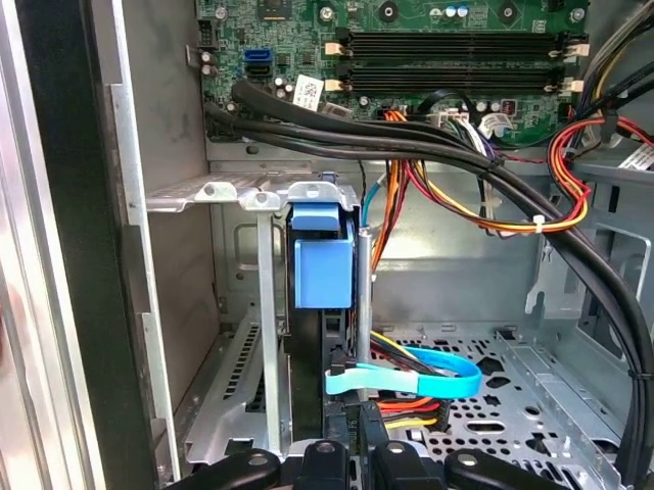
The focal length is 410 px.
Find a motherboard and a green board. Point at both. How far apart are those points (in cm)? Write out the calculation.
Motherboard: pixel (380, 55), depth ≈ 25.3 cm
Green board: pixel (298, 38), depth ≈ 25.4 cm
Gap in the image plane ≈ 5.3 cm
Depth gap = 25.4 − 25.3 = 0.1 cm
Straight-line distance = √(gap in the image plane² + depth gap²) = √(5.3² + 0.1²) = 5.3 cm
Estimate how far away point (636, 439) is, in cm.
18.7
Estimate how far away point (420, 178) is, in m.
0.219
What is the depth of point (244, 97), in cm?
20.9
